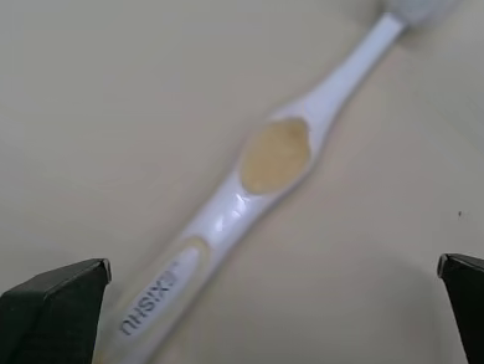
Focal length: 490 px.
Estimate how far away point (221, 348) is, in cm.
10.9
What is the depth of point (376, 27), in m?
0.123
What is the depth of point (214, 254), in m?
0.110
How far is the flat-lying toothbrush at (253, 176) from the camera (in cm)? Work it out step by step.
Actual span ≈ 1.4 cm
Edges: (237, 163), (281, 199)
Span in pixels = √((281 - 237)² + (199 - 163)²) = 57 px
Distance = focal length · actual span / span in pixels = 490 · 1.4 / 57 = 12.0 cm
